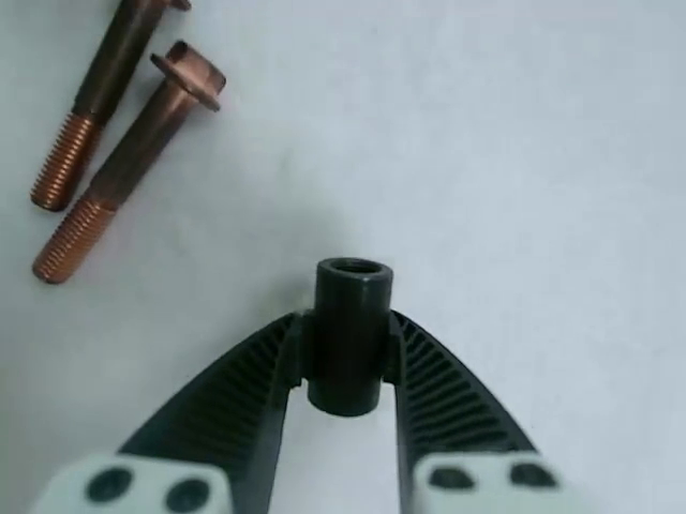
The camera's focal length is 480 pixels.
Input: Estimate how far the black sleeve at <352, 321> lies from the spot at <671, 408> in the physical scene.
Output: 0.105 metres.
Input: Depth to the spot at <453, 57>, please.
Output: 0.137 metres.
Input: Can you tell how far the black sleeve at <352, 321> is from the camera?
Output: 0.118 metres.
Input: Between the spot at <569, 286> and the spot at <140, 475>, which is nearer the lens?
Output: The spot at <140, 475>.
